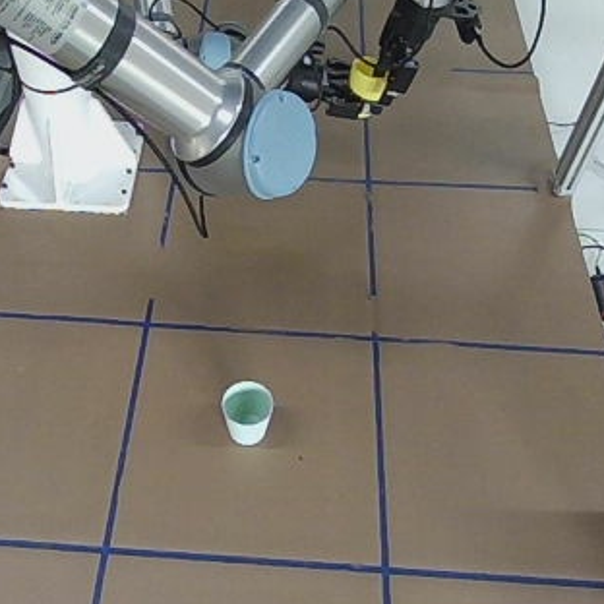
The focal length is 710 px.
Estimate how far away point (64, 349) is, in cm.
122.2
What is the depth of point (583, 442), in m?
1.121
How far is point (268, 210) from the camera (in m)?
1.415
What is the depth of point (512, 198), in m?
1.442
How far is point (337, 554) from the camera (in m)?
1.021
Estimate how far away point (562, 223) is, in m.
1.399
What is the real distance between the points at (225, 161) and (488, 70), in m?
1.170
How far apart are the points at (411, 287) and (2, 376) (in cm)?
73.3
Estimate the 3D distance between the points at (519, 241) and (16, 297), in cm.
95.1
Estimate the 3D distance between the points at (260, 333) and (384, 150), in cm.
55.7
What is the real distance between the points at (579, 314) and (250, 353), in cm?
58.9
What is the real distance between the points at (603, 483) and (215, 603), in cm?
61.0
